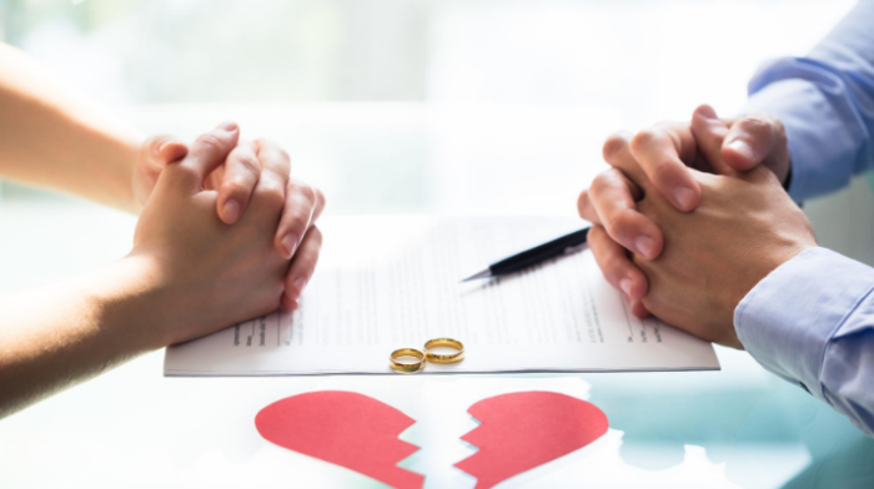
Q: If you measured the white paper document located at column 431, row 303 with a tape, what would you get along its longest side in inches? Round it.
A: It comes to about 12 inches.
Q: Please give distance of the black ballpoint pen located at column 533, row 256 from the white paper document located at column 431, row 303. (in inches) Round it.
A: 3 inches
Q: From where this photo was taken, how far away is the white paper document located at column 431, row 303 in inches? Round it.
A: Estimated at 27 inches.
